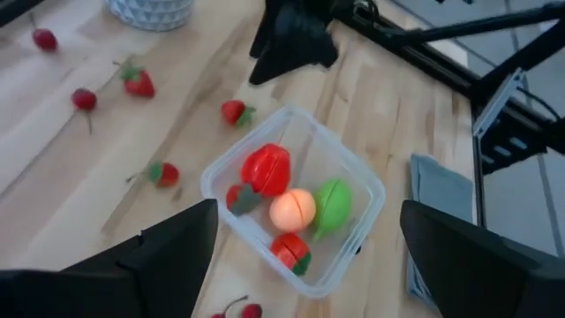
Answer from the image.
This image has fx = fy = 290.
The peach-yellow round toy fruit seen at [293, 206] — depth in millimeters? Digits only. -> 310
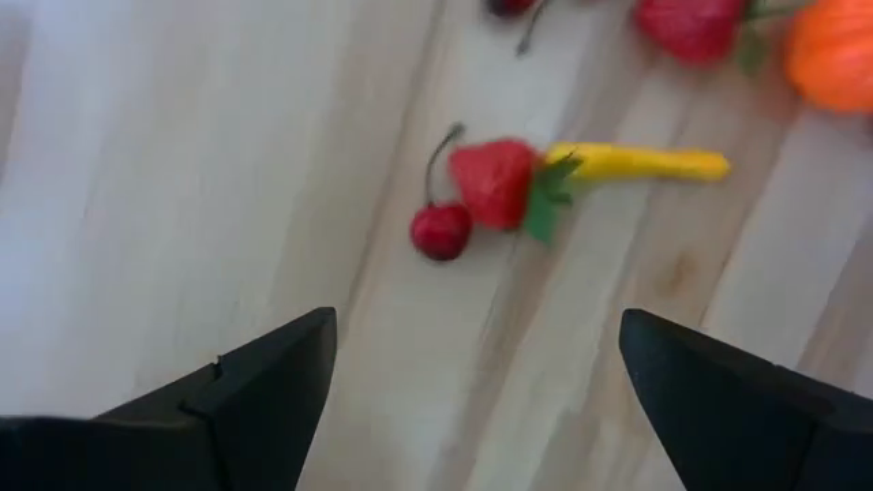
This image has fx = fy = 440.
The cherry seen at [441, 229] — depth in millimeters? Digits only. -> 155
